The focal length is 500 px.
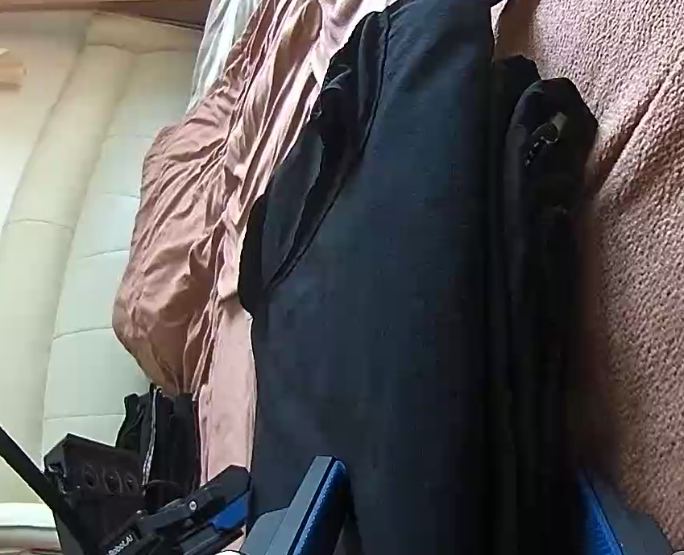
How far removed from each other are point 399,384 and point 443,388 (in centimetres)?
1.0

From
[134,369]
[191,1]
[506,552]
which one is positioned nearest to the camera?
[506,552]

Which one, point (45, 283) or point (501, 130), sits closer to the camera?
point (501, 130)

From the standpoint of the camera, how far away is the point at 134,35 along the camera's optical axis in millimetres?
1486

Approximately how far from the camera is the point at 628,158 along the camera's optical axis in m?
0.121

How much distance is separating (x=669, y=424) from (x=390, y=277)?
0.254 feet

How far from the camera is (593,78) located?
0.135 meters

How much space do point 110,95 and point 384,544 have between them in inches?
62.20

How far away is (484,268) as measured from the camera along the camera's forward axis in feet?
0.369

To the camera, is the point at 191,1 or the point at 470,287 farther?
the point at 191,1

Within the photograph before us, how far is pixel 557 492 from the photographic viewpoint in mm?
102

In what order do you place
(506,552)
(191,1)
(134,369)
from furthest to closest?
1. (191,1)
2. (134,369)
3. (506,552)

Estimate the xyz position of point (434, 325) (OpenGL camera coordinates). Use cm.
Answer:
(2.0, -1.0, -10.8)

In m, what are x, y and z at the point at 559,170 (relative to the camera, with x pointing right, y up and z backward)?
(0.056, 0.030, -0.125)

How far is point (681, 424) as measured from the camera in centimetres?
9.7

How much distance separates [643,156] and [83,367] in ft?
3.797

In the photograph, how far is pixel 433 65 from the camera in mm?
137

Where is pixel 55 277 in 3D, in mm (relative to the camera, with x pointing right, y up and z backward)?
(-709, 27, -1111)

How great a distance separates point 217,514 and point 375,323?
186 millimetres

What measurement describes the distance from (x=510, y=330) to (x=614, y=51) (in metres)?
0.095

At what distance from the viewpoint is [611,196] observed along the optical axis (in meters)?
0.126

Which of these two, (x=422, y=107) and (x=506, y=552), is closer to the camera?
(x=506, y=552)

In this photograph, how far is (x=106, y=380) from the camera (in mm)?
1023
